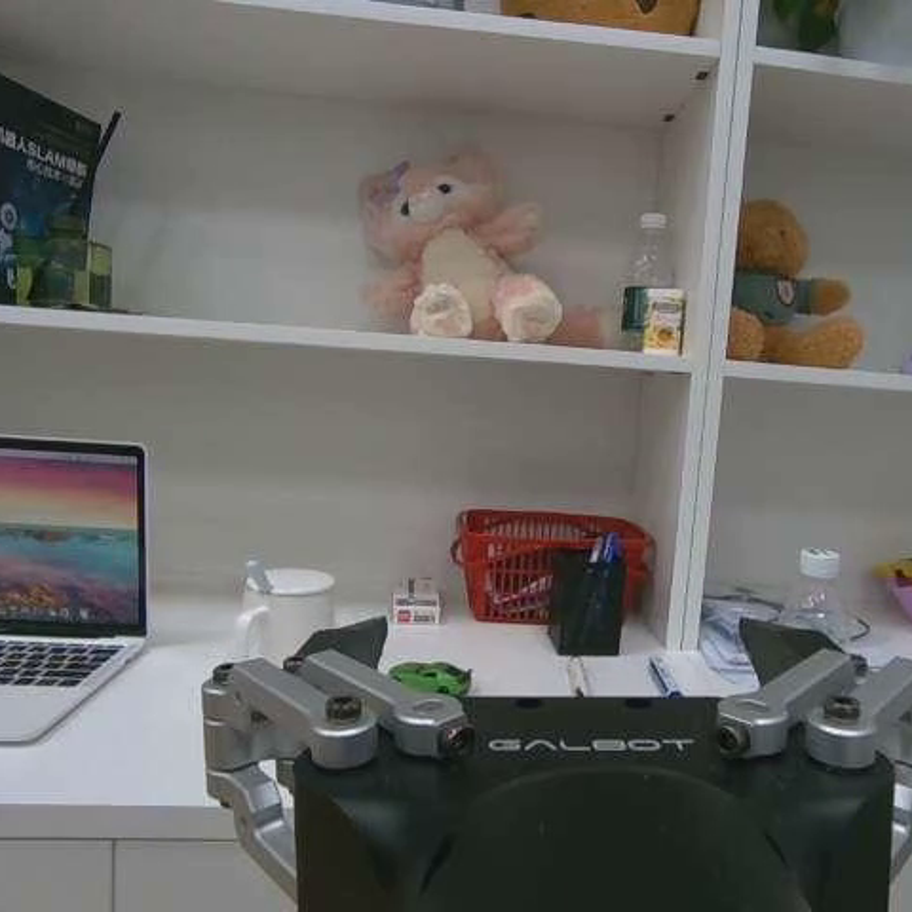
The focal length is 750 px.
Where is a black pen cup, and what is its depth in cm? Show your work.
Location: (588, 599)
Edges: (583, 654), (590, 555)
Span in pixels = √((590 − 583)² + (654 − 555)²) = 99 px
Actual span ≈ 11.4 cm
Distance from the camera = focal length × actual span ÷ span in pixels = 750 × 11.4 ÷ 99 = 86.4 cm
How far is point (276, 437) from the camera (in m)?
1.047
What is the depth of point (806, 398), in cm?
111.3
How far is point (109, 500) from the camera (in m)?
0.740
